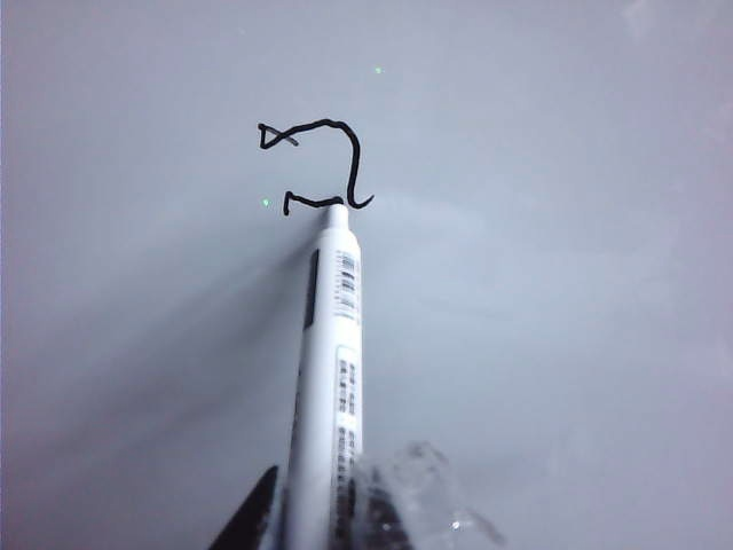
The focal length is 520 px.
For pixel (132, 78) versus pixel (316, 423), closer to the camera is pixel (316, 423).
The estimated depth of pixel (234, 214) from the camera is 18.3 cm.
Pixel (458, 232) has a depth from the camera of 17.1 cm.
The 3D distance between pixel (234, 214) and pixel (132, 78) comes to 5.4 cm.
